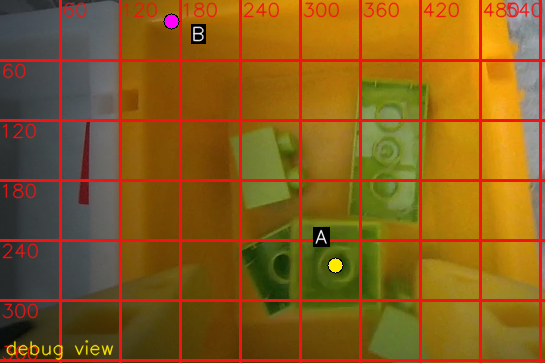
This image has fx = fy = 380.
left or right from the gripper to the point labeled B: Left.
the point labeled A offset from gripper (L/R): Right by 1 centimeter.
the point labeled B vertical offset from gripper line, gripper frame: Up by 5 centimeters.
